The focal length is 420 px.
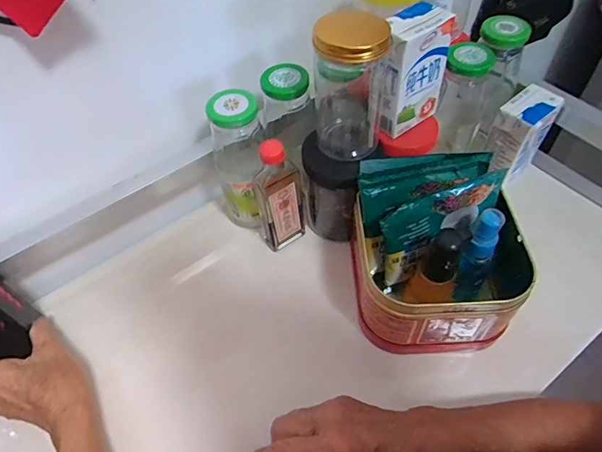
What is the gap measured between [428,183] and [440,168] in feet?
0.059

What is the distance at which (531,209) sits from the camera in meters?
0.552

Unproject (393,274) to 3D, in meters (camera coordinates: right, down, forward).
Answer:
(0.093, 0.049, 0.428)

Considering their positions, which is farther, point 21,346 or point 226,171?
point 226,171

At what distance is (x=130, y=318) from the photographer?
18.19 inches

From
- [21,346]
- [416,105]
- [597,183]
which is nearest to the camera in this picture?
[21,346]

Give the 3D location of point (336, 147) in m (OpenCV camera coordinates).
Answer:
(0.037, -0.081, 0.439)

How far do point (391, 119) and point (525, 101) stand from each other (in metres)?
0.169

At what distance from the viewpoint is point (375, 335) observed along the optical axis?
41.8 centimetres

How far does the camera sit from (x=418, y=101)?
0.436 meters

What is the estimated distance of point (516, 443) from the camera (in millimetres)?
320

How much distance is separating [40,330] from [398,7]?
1.536 ft

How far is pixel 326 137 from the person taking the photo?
1.433 feet

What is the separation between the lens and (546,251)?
1.713ft

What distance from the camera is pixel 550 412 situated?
1.141 ft

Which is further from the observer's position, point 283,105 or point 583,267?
point 583,267

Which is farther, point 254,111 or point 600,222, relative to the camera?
point 600,222

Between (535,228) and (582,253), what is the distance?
59mm

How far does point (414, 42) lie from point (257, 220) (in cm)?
25.1

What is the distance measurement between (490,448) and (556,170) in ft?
1.267

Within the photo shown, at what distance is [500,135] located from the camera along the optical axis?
0.483 meters

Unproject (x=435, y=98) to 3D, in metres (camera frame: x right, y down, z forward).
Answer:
(0.142, -0.135, 0.450)

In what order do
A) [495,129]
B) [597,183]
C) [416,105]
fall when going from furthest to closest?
[597,183]
[495,129]
[416,105]
